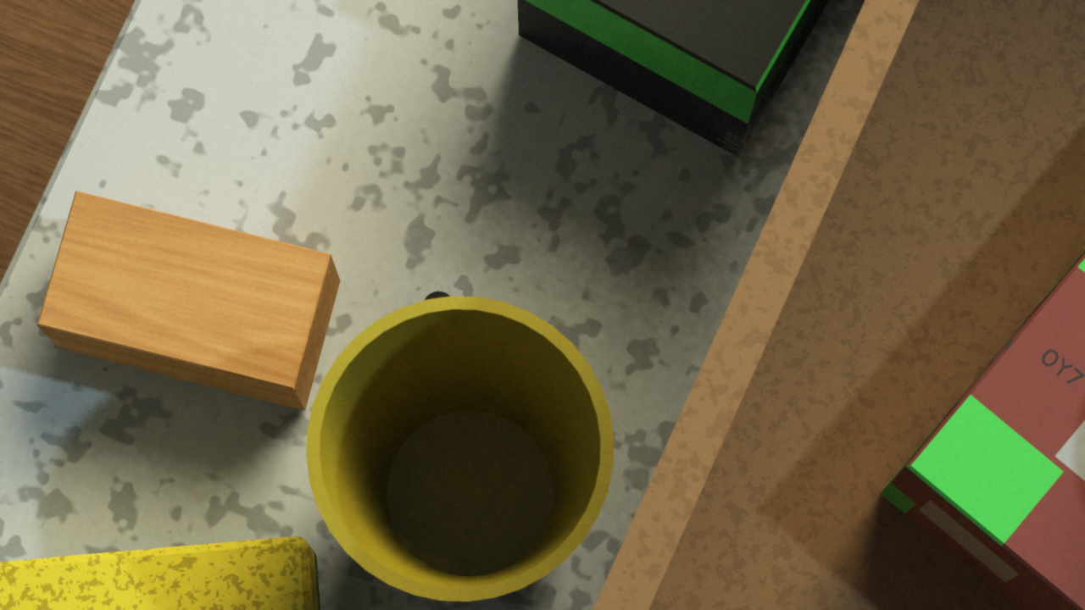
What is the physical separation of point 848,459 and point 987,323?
0.165 feet

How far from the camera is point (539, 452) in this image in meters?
0.736

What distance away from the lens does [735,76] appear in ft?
2.257

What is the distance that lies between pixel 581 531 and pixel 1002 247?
162mm

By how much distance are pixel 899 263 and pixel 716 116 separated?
0.063 metres

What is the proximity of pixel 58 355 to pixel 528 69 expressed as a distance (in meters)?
0.141

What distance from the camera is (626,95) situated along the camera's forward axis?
2.480 feet

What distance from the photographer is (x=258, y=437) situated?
74.1 cm

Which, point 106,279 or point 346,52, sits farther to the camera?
point 346,52

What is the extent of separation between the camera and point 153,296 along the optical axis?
28.01 inches

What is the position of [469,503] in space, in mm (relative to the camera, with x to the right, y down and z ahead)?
(-18, 50, 734)

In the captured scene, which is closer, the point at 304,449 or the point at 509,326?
the point at 509,326

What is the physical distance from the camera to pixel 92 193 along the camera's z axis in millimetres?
752

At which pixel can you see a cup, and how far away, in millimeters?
(459, 448), 736 millimeters

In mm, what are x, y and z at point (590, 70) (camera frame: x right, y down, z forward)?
(12, -60, 753)

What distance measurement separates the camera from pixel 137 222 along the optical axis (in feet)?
2.345

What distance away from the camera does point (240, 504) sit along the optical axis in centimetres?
73.8

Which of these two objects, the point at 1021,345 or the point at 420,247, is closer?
the point at 1021,345
